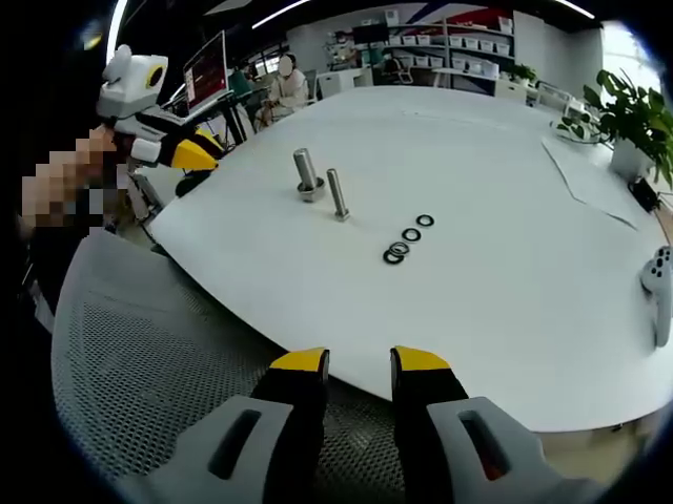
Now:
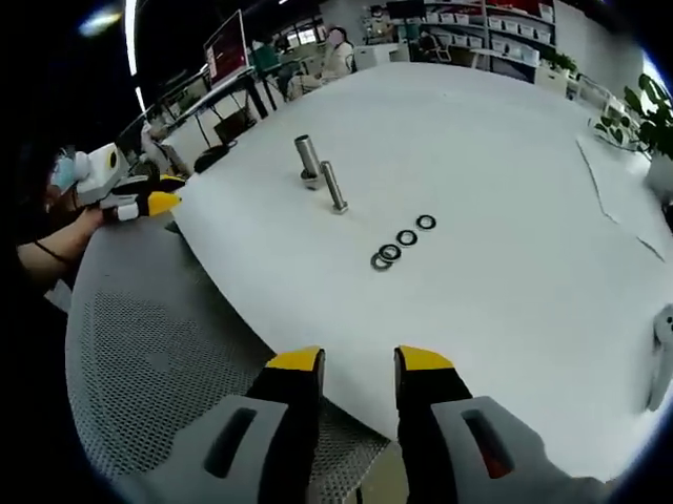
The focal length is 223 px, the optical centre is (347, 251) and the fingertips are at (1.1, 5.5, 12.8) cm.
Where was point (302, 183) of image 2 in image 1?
[298, 196]
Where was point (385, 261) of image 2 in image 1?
[396, 256]
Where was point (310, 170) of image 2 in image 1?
[307, 183]
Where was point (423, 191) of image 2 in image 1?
[417, 196]
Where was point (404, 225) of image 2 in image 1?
[406, 224]
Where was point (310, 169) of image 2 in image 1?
[307, 182]
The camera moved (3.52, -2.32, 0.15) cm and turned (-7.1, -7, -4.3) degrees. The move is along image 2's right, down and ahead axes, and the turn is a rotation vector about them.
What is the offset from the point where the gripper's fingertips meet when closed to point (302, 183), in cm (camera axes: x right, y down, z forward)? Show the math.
Same point in image 1: (298, 196)
Lens distortion: small
Without the rotation = (298, 196) rotated by (7.1, 7, 4.3) degrees = (330, 164)
Shift in x = 330 - 302 = 28 px
Pixels from centre = 330 - 347 = -17 px
Depth = (focal length * move right - pixels from centre * move ahead) / shift = (223 * 3.52 - (-17) * 0.15) / 28 = (784.96 - (-2.55)) / 28 = 787.51 / 28 = 28.1 cm
Right of the camera ~ -6.0 cm
Down from the camera ~ -9.1 cm
Offset = (right, down, depth) - fingertips = (-6.0, -9.1, 28.1) - (1.1, 5.5, 12.8) = (-7.1, -14.6, 15.3) cm
Between the fingers? no
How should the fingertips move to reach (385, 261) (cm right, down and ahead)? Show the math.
Same point in image 1: (396, 256)
Lens distortion: small
Without the rotation = (396, 256) rotated by (7.1, 7, 4.3) degrees = (426, 233)
Shift in x = 426 - 385 = 41 px
Pixels from centre = 426 - 347 = 79 px
Depth = (focal length * move right - pixels from centre * move ahead) / shift = (223 * 3.52 - 79 * 0.15) / 41 = (784.96 - 11.85) / 41 = 773.11 / 41 = 18.9 cm
Right of the camera = (x - centre x) * depth / focal length = (385 - 347) * 18.9 / 223 = 3.2 cm
Down from the camera = (y - centre y) * depth / focal length = (261 - 251) * 18.9 / 223 = 0.8 cm
Offset = (right, down, depth) - fingertips = (3.2, 0.8, 18.9) - (1.1, 5.5, 12.8) = (2.1, -4.7, 6.1) cm
Between the fingers? no
